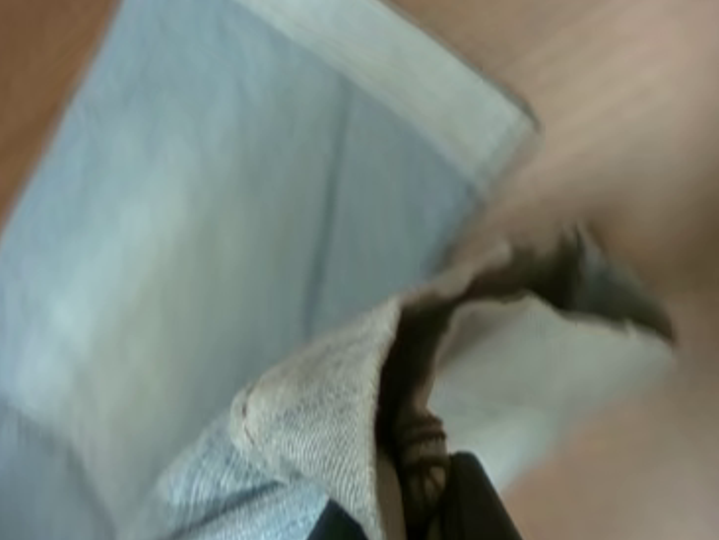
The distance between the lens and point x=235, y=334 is 33.5 cm.
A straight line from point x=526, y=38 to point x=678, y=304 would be 11.9 cm long.
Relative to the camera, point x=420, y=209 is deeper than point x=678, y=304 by 4.1 cm.
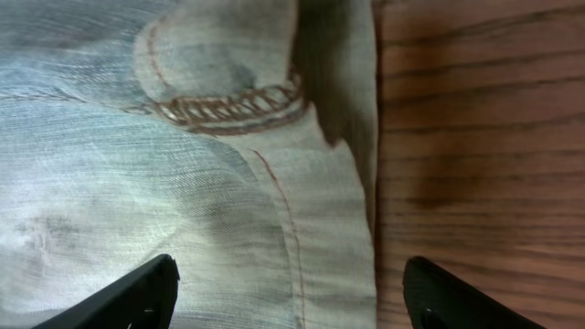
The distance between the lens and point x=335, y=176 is 9.8 cm.
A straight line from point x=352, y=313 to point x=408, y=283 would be 5.5 cm long.
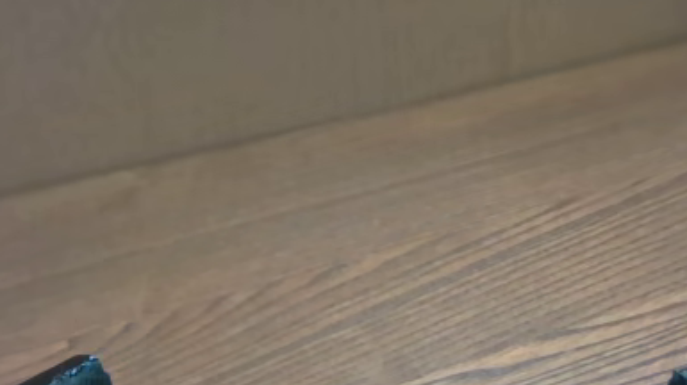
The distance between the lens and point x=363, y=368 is 32.8 cm.
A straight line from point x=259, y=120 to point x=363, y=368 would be 35.6 cm long.
